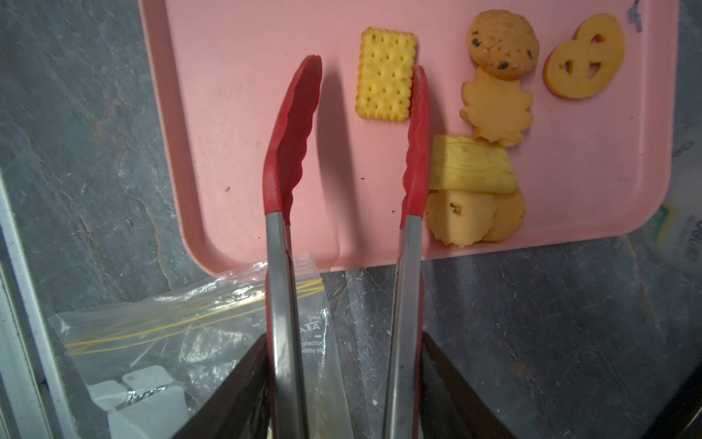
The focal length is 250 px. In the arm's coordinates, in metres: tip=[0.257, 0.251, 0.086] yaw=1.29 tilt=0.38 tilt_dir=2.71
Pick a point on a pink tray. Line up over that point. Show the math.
Pink tray: pixel (227, 51)
Spot straight below the gripper: (340, 280)
Offset right in the image ≈ -0.069 m
Offset up in the image ≈ 0.136 m
Image right, in the arm's axes = (cos(yaw), sin(yaw)) = (cos(1.29), sin(1.29)) = (0.277, 0.961)
Image up, in the arm's axes = (-sin(yaw), cos(yaw)) = (-0.961, 0.277)
Move = offset right × image right + offset up × image up = -0.069 × (0.277, 0.961) + 0.136 × (-0.961, 0.277) = (-0.150, -0.029) m
Goal = tip + move = (0.257, 0.251) + (-0.150, -0.029) = (0.107, 0.222) m
Distance to move = √((-0.150)² + (-0.029)²) = 0.153 m
Lined up before moving (within 0.02 m)? 0.153 ≥ 0.02, so no
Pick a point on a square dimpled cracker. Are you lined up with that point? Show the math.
Square dimpled cracker: pixel (388, 49)
Spot straight below the gripper: (340, 280)
Offset right in the image ≈ 0.026 m
Offset up in the image ≈ 0.133 m
Image right, in the arm's axes = (cos(yaw), sin(yaw)) = (cos(1.29), sin(1.29)) = (0.277, 0.961)
Image up, in the arm's axes = (-sin(yaw), cos(yaw)) = (-0.961, 0.277)
Move = offset right × image right + offset up × image up = 0.026 × (0.277, 0.961) + 0.133 × (-0.961, 0.277) = (-0.121, 0.062) m
Goal = tip + move = (0.257, 0.251) + (-0.121, 0.062) = (0.136, 0.313) m
Distance to move = √((-0.121)² + 0.062²) = 0.136 m
Lined up (within 0.02 m)? 0.136 ≥ 0.02, so no
